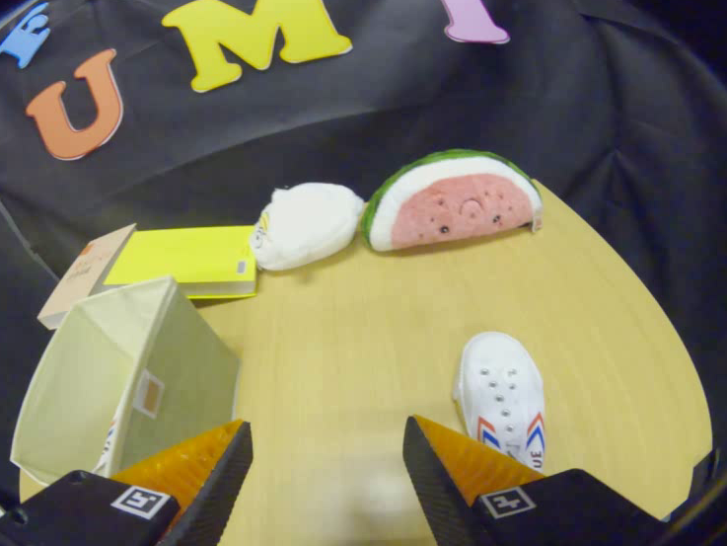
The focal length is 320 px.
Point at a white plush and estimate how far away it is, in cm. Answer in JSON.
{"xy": [306, 222], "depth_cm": 46.0}
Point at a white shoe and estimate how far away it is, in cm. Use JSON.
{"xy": [502, 388], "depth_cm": 24.4}
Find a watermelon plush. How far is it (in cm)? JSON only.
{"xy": [454, 200], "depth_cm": 41.7}
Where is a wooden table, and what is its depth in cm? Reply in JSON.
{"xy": [362, 347], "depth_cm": 38.4}
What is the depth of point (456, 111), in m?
0.566
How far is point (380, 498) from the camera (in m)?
0.237
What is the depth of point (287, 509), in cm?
24.3
